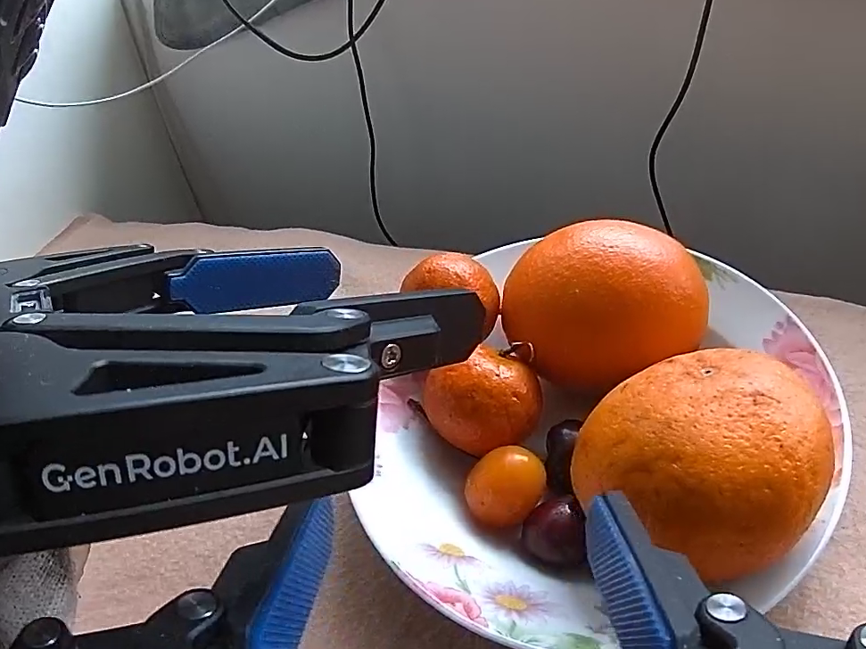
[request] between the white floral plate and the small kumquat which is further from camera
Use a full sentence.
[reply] In terms of distance to the camera, between the white floral plate and the small kumquat the larger belongs to the small kumquat.
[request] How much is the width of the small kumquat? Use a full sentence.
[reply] The physical width of the small kumquat comes out to 2.8 centimeters.
